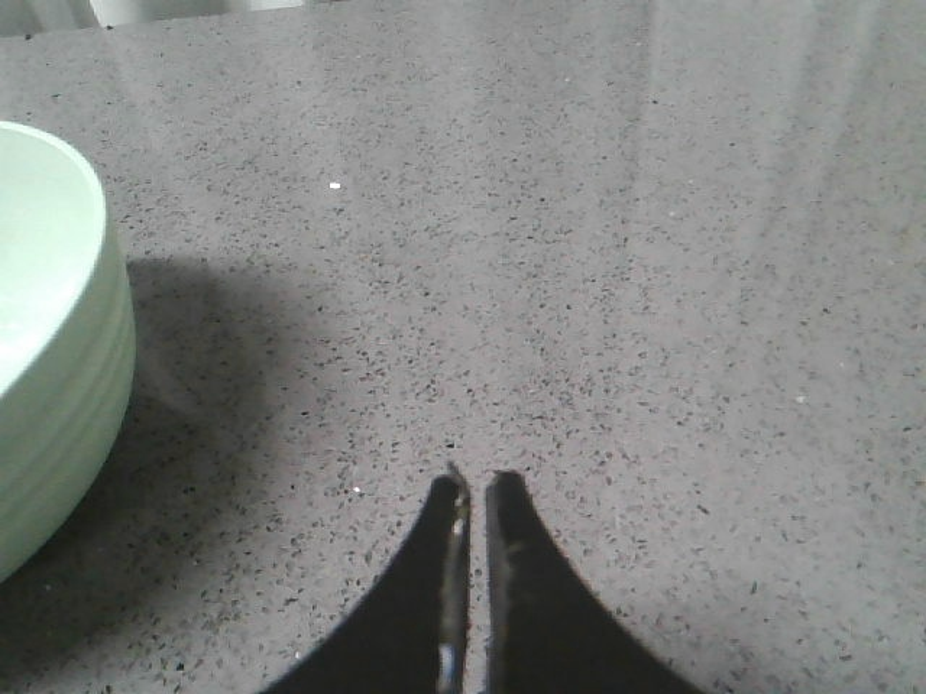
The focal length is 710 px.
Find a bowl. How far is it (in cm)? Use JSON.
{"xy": [44, 333], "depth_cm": 17.6}
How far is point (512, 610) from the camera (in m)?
0.075
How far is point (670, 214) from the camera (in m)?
0.341
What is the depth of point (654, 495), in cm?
23.8
